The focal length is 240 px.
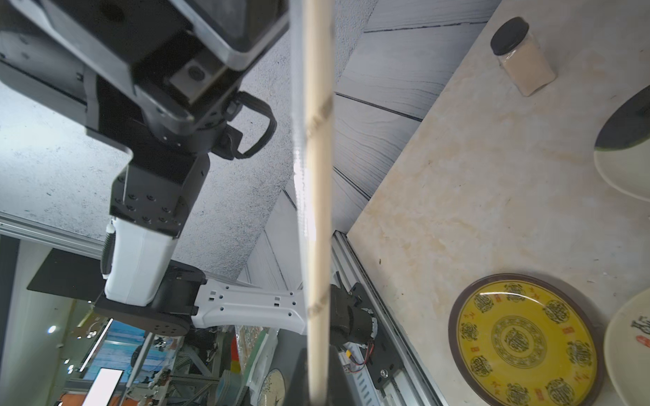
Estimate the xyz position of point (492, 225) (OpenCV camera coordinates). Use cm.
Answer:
(25.5, 3.3, 36.4)

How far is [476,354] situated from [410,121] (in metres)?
0.506

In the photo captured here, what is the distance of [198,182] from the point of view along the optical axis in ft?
0.705

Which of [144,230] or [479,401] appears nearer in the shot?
[144,230]

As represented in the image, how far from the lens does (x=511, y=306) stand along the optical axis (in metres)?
0.301

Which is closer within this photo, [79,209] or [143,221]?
[143,221]

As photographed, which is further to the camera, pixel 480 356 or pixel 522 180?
pixel 522 180

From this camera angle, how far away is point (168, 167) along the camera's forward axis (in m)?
0.180

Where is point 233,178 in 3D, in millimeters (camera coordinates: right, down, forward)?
(-224, -53, 574)

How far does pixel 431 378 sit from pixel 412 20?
652 millimetres

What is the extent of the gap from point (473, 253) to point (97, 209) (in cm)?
77.5

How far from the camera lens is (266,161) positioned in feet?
1.900

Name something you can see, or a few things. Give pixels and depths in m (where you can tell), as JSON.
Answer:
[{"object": "chopsticks", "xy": [317, 198]}, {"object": "clear sleeve", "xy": [298, 140]}, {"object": "spice jar", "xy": [522, 57], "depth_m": 0.357}]

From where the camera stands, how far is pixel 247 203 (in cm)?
60.9

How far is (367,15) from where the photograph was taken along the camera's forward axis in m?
0.523

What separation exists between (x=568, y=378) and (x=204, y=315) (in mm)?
444

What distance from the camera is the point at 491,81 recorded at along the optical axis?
0.473m

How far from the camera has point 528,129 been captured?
38.1 centimetres
